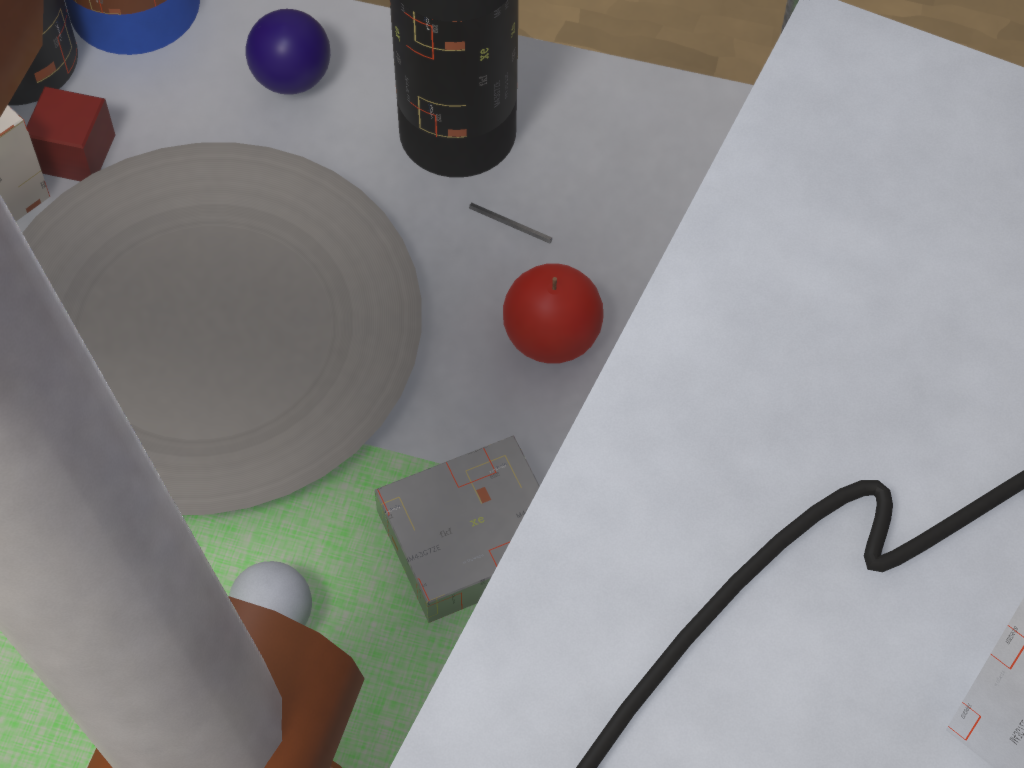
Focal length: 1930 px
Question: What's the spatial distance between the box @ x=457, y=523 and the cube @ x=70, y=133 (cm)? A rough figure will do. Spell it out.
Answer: thirty-six centimetres

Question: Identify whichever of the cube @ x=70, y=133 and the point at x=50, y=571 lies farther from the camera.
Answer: the cube @ x=70, y=133

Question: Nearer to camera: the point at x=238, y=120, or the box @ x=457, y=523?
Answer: the box @ x=457, y=523

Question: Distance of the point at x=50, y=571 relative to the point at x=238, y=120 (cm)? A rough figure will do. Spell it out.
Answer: sixty-eight centimetres

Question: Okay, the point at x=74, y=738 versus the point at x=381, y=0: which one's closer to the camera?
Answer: the point at x=74, y=738

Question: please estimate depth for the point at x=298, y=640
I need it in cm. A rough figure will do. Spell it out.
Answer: eighty-two centimetres

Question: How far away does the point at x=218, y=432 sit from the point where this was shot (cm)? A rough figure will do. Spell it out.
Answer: one hundred thirteen centimetres

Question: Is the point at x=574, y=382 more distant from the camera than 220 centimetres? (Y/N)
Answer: N

